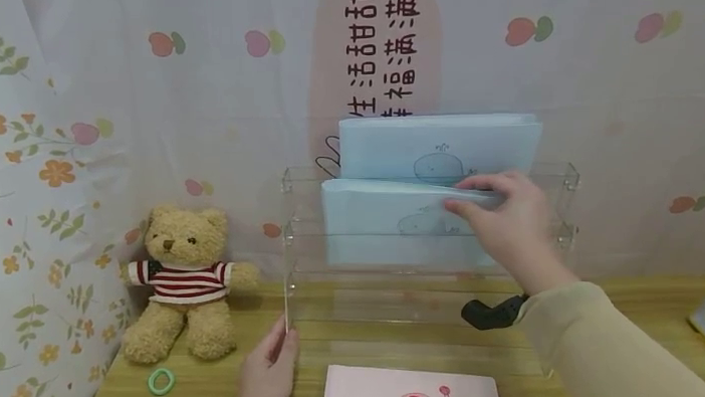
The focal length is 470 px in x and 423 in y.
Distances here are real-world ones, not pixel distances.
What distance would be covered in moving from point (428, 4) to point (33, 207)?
1.747ft

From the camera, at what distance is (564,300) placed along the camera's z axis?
0.422 meters

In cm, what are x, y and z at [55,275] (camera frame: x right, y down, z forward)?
(-38.8, 11.1, 57.7)

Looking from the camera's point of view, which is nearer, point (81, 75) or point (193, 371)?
point (81, 75)

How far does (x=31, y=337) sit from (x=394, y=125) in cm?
51.5

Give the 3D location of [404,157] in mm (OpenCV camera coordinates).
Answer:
(61, -54, 588)

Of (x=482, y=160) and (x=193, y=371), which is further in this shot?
(x=193, y=371)

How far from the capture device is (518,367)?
2.157ft

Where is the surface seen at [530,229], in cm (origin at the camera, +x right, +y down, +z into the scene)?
(17.6, 3.7, 48.8)

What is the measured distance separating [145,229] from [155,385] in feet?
0.858

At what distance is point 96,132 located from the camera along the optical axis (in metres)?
0.563

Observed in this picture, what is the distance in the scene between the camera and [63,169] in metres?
0.565

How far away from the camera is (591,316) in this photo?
1.340 ft

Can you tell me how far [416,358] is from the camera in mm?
667

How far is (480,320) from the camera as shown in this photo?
472 millimetres

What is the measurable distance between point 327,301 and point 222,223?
22.4 cm

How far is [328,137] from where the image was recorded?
0.651 meters

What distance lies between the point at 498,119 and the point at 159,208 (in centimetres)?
50.9

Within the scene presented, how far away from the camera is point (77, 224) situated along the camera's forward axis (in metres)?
0.603

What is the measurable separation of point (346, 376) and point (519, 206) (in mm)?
338
